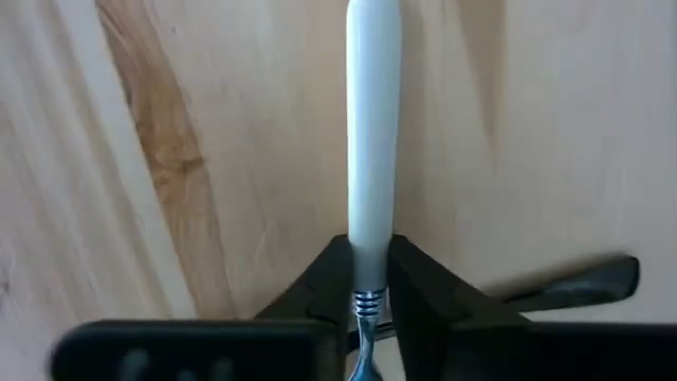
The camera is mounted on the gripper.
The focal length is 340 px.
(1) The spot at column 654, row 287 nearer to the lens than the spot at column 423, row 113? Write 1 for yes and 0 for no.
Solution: 0
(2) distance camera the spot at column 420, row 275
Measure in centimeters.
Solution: around 7.7cm
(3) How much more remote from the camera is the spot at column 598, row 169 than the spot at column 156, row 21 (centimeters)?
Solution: around 2.8cm
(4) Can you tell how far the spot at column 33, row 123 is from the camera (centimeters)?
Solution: around 8.4cm
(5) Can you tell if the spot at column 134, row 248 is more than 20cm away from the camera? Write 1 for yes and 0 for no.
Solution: 0
